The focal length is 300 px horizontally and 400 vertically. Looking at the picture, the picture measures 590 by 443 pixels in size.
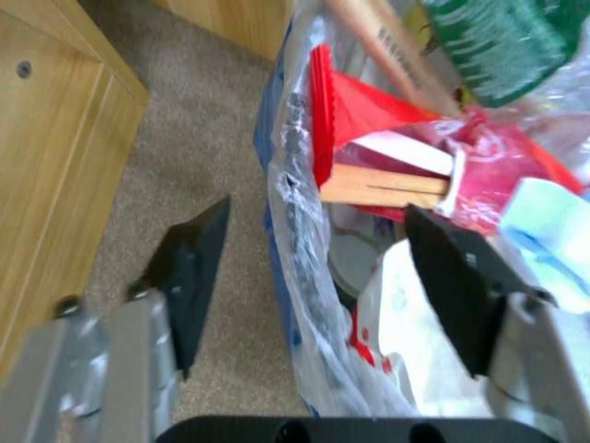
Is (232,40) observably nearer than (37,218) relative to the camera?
No

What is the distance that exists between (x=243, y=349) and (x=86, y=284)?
8.30 inches

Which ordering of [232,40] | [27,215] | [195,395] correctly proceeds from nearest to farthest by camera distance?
[27,215], [195,395], [232,40]

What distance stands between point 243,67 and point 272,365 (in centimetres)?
30.5

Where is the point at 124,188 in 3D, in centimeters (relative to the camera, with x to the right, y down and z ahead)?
(-22.4, -3.5, 39.4)

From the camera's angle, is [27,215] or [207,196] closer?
[27,215]

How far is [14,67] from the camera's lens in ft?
1.008

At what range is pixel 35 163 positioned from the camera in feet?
0.985

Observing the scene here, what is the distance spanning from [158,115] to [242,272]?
19.7cm

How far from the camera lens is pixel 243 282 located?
1.287 feet

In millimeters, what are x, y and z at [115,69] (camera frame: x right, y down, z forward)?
(-198, -128, 329)

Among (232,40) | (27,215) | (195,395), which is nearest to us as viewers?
(27,215)

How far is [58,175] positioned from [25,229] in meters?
0.050

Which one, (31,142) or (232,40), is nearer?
(31,142)

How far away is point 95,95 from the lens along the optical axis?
31.2 centimetres

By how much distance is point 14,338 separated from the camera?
11.72 inches

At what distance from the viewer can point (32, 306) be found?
30.7 cm

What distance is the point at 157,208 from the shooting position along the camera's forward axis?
39.4cm

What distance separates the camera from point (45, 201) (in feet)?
0.979

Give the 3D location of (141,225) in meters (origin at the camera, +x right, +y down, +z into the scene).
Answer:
(-0.200, 0.001, 0.392)

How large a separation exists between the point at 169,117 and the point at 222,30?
0.116 meters

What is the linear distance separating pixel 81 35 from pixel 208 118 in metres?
0.155

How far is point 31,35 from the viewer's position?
0.310 m
